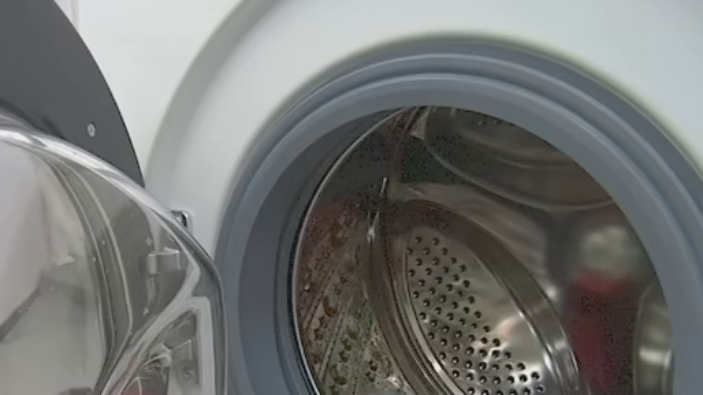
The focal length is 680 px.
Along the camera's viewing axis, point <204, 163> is 48.1 cm out.
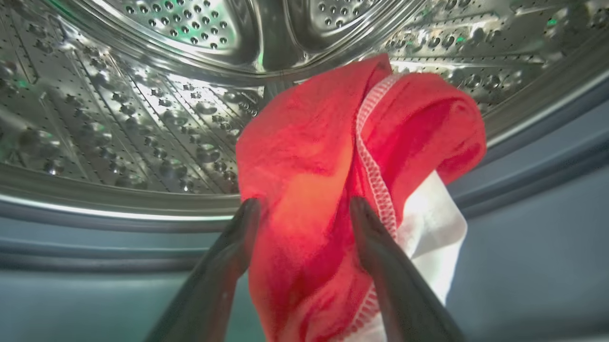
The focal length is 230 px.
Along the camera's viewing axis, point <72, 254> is 12.1 cm out.
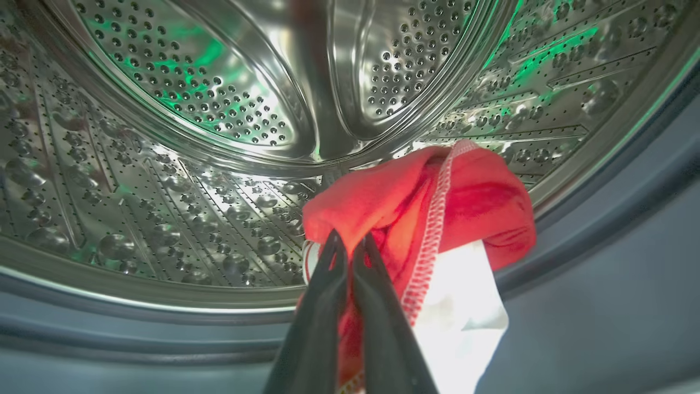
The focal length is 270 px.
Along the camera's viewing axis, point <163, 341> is 15.3 cm out.
